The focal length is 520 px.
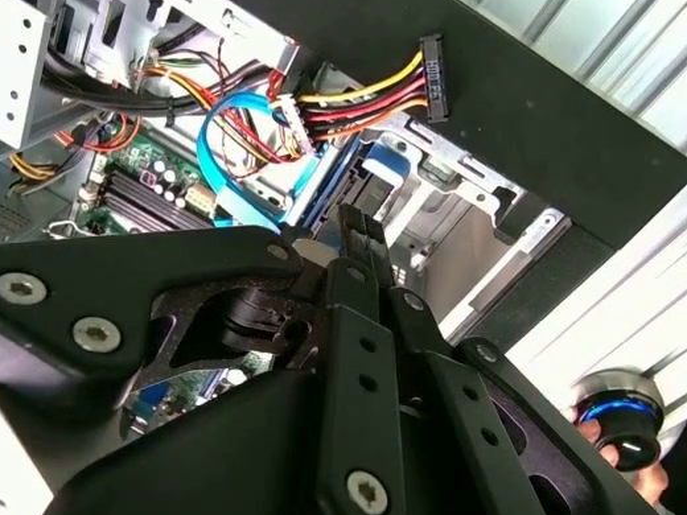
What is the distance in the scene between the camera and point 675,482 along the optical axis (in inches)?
26.22

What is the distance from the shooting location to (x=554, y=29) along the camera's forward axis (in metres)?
0.315

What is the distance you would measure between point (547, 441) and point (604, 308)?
33.8 centimetres

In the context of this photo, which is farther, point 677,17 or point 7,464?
point 677,17

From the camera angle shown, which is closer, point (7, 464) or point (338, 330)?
point (7, 464)

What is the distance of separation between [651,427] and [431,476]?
0.400 meters

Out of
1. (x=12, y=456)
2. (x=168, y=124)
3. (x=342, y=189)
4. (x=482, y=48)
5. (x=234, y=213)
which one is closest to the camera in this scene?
(x=12, y=456)

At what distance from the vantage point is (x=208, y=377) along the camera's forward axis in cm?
48.8

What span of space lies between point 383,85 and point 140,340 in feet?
0.392

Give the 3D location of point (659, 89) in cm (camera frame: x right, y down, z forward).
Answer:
(19.0, -10.1, 32.2)

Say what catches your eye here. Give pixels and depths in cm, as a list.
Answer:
- loose power connector (433, 79): 15.5 cm
- disk (354, 186): 21.6 cm

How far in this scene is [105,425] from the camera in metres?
0.072

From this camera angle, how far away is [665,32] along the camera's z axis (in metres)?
0.307

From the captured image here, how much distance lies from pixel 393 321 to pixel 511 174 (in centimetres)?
8.7

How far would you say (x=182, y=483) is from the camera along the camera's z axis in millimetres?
60

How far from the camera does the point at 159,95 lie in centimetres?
33.2

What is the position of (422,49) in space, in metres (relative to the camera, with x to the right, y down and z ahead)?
(0.023, -0.060, 0.153)

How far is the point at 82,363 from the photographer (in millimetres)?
65
